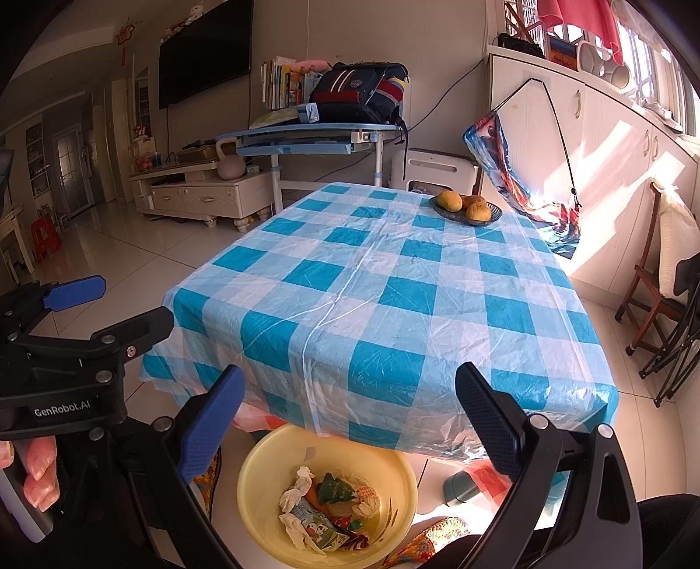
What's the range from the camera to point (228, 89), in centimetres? 131.6 centimetres
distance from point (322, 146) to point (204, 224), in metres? 1.127 metres
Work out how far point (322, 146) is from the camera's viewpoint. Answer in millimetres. 882 millimetres
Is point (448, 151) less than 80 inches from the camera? yes
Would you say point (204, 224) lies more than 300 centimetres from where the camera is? no
